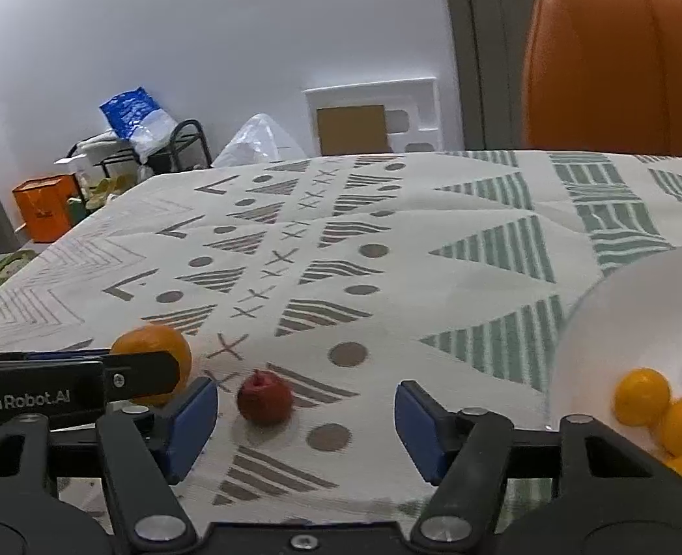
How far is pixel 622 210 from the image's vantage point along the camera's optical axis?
0.300 metres

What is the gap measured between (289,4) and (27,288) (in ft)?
4.895

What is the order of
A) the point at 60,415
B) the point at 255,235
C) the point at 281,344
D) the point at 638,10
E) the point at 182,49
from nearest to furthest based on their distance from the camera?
the point at 60,415
the point at 281,344
the point at 255,235
the point at 638,10
the point at 182,49

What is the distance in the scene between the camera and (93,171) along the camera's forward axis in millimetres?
1865

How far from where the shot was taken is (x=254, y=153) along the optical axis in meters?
1.597

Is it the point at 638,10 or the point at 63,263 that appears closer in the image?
the point at 63,263

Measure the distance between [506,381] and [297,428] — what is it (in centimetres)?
9.6

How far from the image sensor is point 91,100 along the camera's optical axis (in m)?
1.910

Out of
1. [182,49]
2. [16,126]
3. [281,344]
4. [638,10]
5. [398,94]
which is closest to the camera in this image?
[281,344]

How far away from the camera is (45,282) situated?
367mm

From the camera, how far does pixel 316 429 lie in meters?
0.207

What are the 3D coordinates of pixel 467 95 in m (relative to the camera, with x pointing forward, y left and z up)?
(1.518, -0.431, 0.605)

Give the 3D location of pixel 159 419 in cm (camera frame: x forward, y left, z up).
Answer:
(9.1, 3.6, -2.9)

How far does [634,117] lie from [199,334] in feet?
2.038

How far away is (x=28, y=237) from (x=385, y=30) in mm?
2262

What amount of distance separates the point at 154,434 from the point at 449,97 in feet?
5.387

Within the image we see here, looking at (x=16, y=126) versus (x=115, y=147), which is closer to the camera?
(x=115, y=147)

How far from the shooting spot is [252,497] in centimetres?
18.1

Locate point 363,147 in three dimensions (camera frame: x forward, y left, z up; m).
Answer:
(1.668, -0.081, 0.454)

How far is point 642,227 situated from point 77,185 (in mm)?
2221

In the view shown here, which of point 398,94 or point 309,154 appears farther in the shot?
point 309,154

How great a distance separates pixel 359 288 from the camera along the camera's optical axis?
0.277m

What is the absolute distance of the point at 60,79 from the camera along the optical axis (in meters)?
1.883
